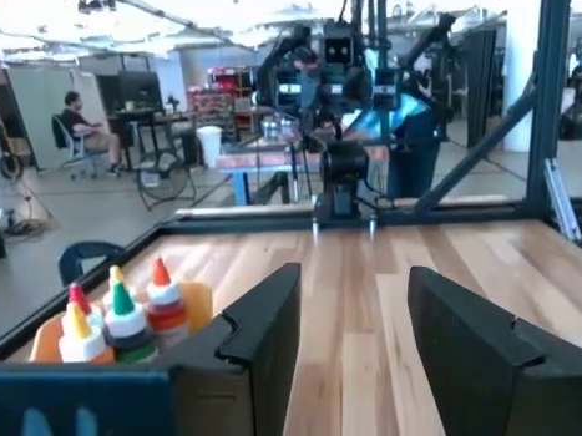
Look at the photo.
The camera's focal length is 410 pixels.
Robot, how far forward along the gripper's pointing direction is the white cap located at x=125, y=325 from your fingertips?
16.7 cm.

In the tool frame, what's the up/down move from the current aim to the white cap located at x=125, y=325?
13.2 cm down.

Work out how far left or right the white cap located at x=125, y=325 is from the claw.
16.7 cm left.

